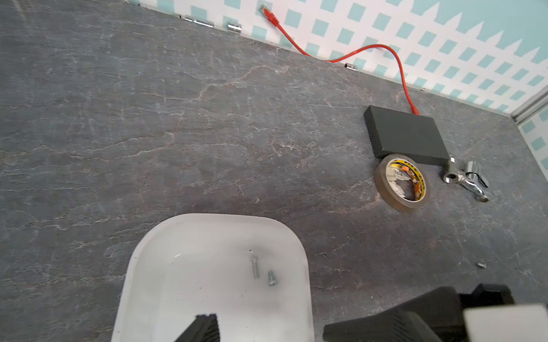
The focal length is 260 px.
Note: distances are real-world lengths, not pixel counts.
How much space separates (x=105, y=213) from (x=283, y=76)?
0.354 meters

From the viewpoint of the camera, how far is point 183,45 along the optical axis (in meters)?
0.481

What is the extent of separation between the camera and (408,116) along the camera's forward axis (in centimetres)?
50.7

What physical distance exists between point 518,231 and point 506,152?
0.720 feet

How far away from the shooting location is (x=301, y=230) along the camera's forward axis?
359mm

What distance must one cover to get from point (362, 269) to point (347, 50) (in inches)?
18.07

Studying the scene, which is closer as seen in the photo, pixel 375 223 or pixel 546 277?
pixel 375 223

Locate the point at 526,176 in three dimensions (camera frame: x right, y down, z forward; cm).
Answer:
(59.4, 1.3, 55.9)

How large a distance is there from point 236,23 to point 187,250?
443 mm

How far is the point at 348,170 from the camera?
433 mm

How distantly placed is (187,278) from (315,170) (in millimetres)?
230

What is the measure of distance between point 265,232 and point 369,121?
31.3 cm

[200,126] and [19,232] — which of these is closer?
[19,232]

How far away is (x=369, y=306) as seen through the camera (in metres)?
0.326

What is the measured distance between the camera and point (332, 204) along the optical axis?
1.283ft

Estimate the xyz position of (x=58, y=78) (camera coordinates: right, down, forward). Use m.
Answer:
(-0.281, -0.113, 0.388)

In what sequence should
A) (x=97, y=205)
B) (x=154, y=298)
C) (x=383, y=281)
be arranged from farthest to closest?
(x=383, y=281), (x=97, y=205), (x=154, y=298)

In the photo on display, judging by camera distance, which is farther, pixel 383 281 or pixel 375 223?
pixel 375 223

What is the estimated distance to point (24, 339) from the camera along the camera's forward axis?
247mm

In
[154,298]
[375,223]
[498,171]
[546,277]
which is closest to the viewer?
[154,298]

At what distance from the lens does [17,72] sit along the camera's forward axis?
37.8 cm

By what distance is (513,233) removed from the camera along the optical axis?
456 millimetres

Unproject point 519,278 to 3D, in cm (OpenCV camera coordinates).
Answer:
(42.4, 17.5, 40.5)
